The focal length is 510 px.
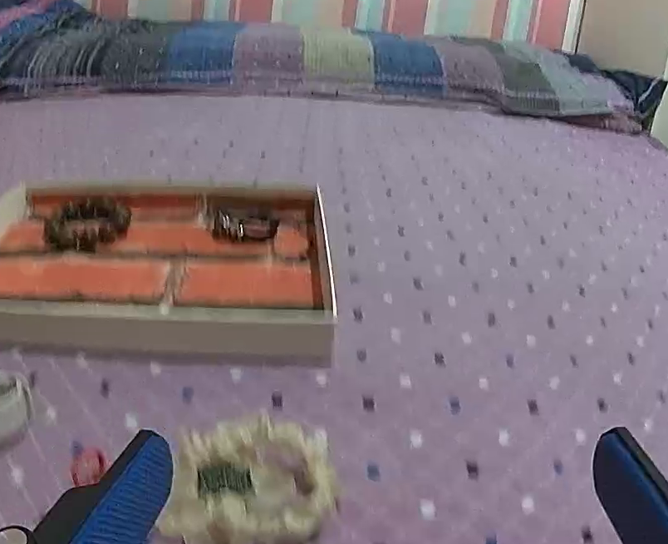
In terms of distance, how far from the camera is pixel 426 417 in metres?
0.287

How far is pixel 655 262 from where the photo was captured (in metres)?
0.506

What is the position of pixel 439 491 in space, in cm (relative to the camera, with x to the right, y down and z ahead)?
(5.2, 11.0, 23.8)

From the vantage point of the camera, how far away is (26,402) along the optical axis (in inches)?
9.73

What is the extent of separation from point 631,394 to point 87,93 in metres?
1.204

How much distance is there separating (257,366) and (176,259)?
0.515 feet

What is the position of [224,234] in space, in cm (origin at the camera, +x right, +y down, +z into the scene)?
(-10.1, -3.4, 46.5)

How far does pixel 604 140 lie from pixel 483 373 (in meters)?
1.000

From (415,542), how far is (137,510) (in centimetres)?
15.9

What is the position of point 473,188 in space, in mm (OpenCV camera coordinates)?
(182, -110, 650)

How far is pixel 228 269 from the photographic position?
42.0 cm

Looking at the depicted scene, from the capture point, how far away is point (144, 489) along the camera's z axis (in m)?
0.097

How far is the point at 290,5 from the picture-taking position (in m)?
1.600

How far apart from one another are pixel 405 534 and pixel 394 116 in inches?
35.30

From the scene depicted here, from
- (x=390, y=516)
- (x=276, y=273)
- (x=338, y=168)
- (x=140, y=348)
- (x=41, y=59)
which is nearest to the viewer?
(x=390, y=516)

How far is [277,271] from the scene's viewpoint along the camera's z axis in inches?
16.70

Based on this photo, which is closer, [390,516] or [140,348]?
[390,516]

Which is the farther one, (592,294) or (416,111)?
(416,111)

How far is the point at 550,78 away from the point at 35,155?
1.227 meters

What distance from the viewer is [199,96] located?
1.049 metres

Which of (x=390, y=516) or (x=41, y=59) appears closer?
(x=390, y=516)

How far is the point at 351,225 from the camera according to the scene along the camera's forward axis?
20.40 inches

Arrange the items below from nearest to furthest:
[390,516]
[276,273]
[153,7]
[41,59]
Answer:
[390,516]
[276,273]
[41,59]
[153,7]
